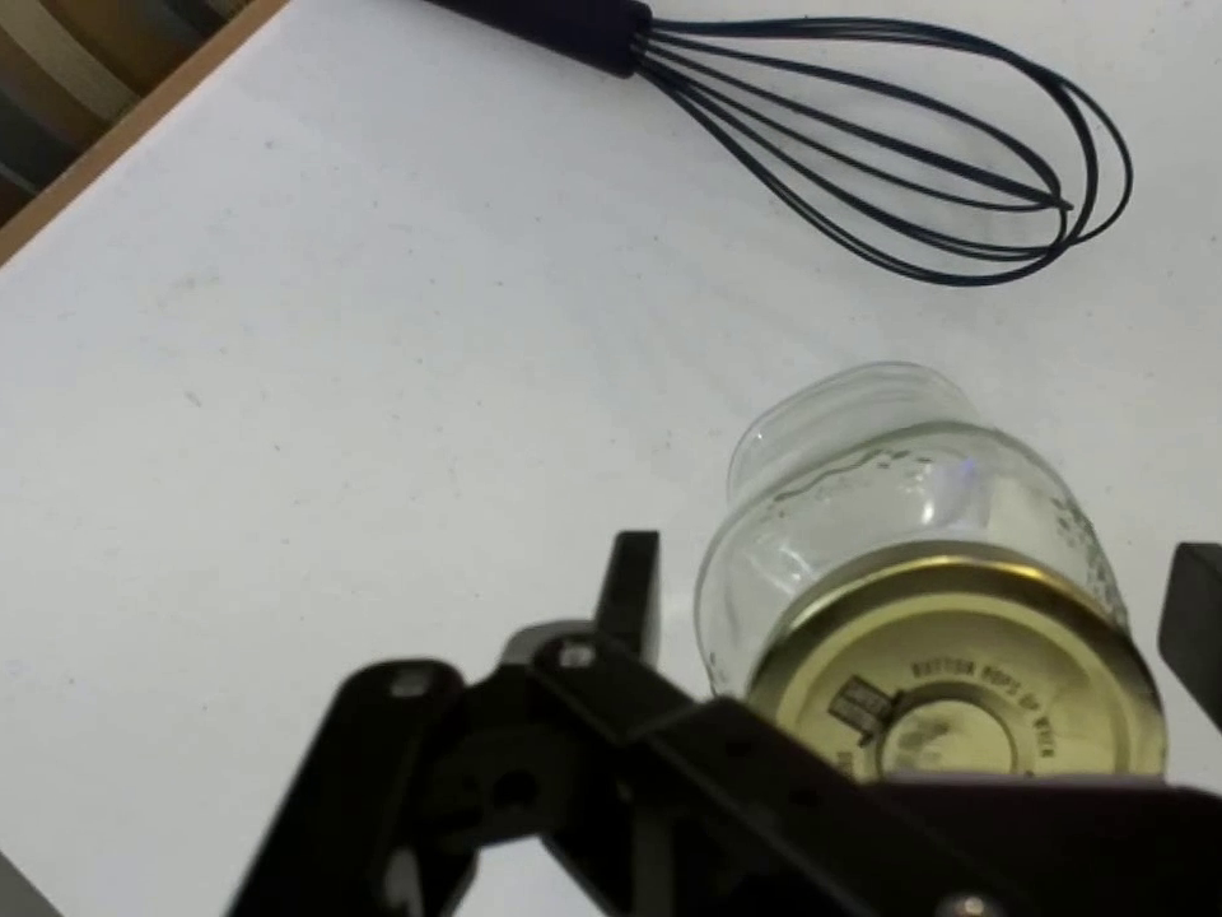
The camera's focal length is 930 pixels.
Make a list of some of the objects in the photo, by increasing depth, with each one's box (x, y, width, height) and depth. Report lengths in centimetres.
glass jar: [696, 363, 469, 415], 14.1 cm
black whisk: [433, 0, 699, 287], 29.4 cm

